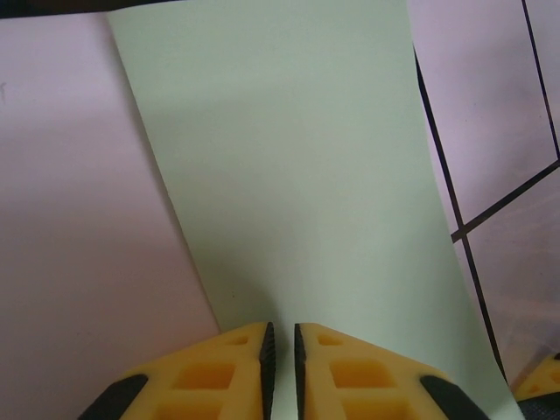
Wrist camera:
From the viewpoint of this photo, pixel (197, 254) is 87 millimetres away.
In camera coordinates, pixel (542, 93) has a depth of 183 millimetres.
Relative to the camera, pixel (487, 143) sits at a depth of 155 millimetres.
The camera sees the green paper @ (297, 175) at a depth of 103 millimetres.
The z-distance from the camera to pixel (311, 131) is 106 millimetres.
